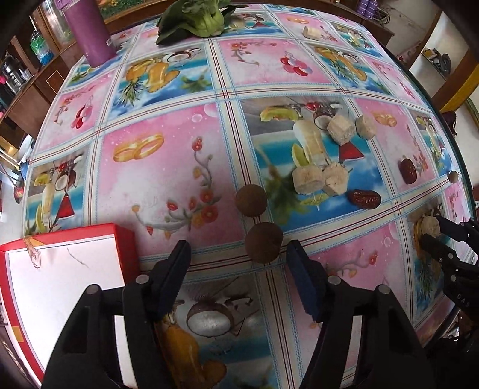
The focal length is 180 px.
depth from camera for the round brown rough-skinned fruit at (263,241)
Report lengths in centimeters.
10.6 cm
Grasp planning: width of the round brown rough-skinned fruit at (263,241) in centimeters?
2.2 cm
